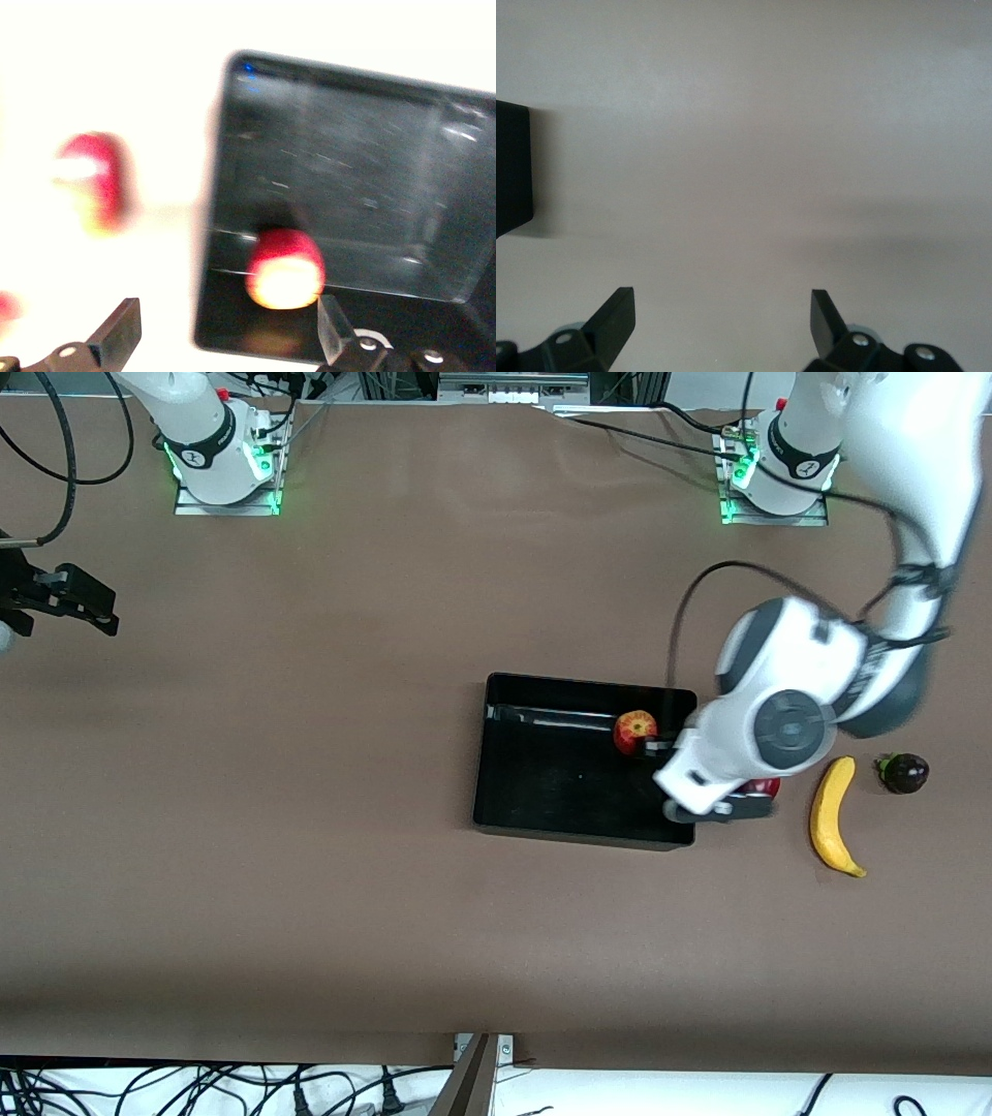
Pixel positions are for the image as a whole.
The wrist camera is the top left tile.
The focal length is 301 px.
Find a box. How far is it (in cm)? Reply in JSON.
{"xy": [434, 256], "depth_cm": 33.7}
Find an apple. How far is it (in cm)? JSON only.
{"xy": [284, 267], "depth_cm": 27.9}
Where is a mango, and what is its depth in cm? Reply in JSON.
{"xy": [97, 190], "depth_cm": 25.7}
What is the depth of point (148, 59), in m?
0.263
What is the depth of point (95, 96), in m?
0.276
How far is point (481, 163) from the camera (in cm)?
29.3
